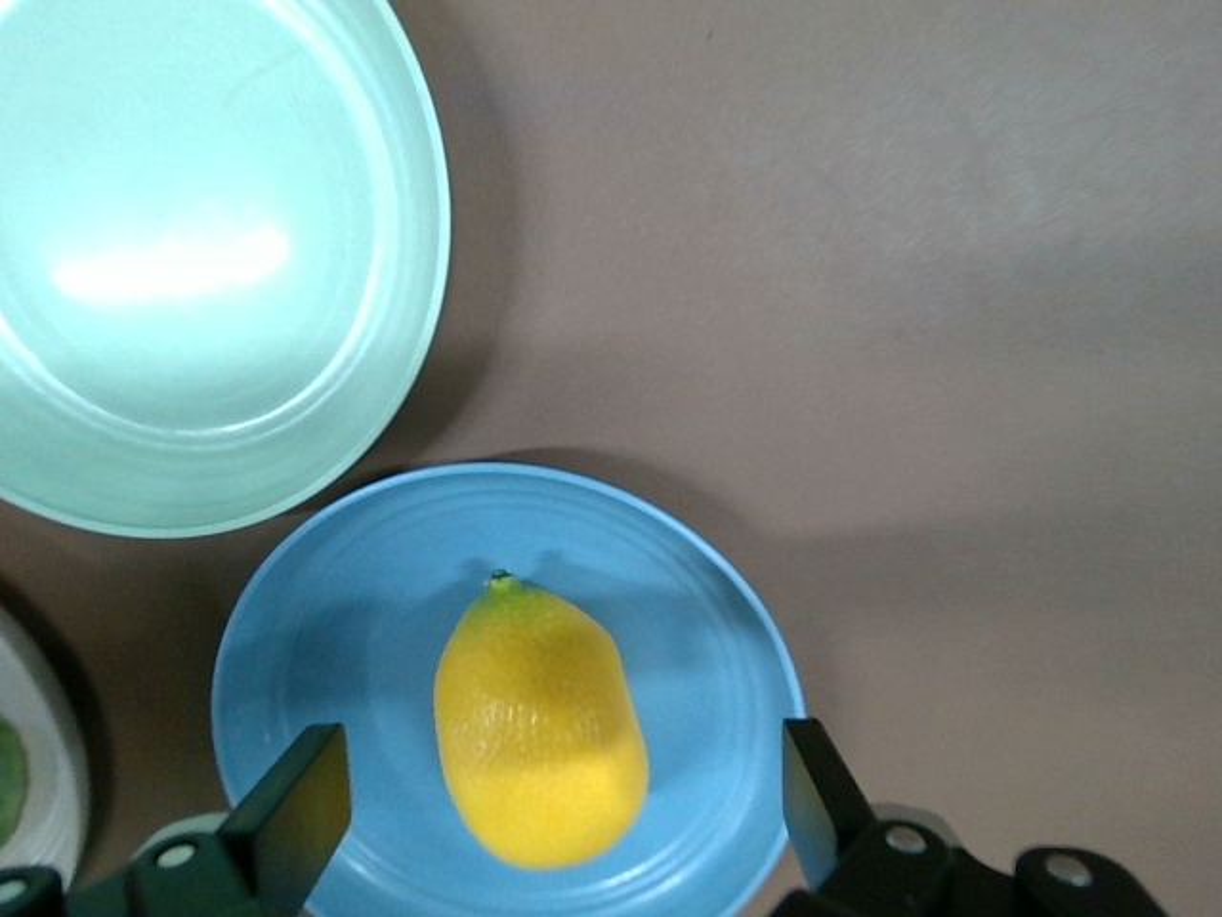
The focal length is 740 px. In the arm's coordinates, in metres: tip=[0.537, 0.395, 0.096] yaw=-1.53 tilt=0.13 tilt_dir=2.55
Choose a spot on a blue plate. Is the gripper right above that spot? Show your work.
Blue plate: pixel (340, 625)
Spot straight below the gripper: (592, 618)
Gap right in the picture ≈ -0.091 m
Gap up in the picture ≈ -0.015 m
Picture right, in the arm's axes = (cos(yaw), sin(yaw)) = (cos(-1.53), sin(-1.53)) = (0.041, -0.999)
Picture up, in the arm's axes = (-sin(yaw), cos(yaw)) = (0.999, 0.041)
Move = gap right * picture right + gap up * picture up = -0.091 * (0.041, -0.999) + (-0.015) * (0.999, 0.041) = (-0.019, 0.090) m
Target = tip + move = (0.537, 0.395) + (-0.019, 0.090) = (0.518, 0.485) m
Distance to move = sqrt((-0.019)^2 + 0.090^2) = 0.092 m
Lined up (within 0.02 m)? 0.092 >= 0.02, so no
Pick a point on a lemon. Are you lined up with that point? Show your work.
Lemon: pixel (541, 744)
Spot straight below the gripper: (592, 618)
Gap right in the picture ≈ -0.012 m
Gap up in the picture ≈ -0.024 m
Picture right, in the arm's axes = (cos(yaw), sin(yaw)) = (cos(-1.53), sin(-1.53)) = (0.041, -0.999)
Picture up, in the arm's axes = (-sin(yaw), cos(yaw)) = (0.999, 0.041)
Move = gap right * picture right + gap up * picture up = -0.012 * (0.041, -0.999) + (-0.024) * (0.999, 0.041) = (-0.024, 0.011) m
Target = tip + move = (0.537, 0.395) + (-0.024, 0.011) = (0.513, 0.406) m
Distance to move = sqrt((-0.024)^2 + 0.011^2) = 0.026 m
Lined up (within 0.02 m)? 0.026 >= 0.02, so no
